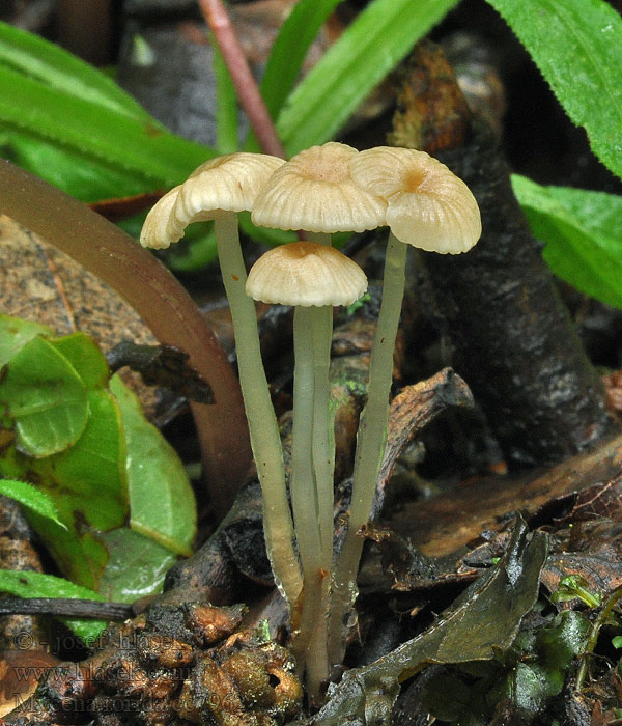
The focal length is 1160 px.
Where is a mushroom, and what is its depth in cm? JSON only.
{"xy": [428, 229], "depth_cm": 8.1}
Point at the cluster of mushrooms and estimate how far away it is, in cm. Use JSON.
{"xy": [315, 291], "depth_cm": 8.1}
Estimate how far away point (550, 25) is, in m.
0.107
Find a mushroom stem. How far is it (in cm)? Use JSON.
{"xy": [369, 442], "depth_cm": 9.2}
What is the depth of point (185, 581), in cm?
10.0
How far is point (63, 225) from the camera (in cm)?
10.6
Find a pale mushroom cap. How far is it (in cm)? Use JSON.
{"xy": [208, 195], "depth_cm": 8.3}
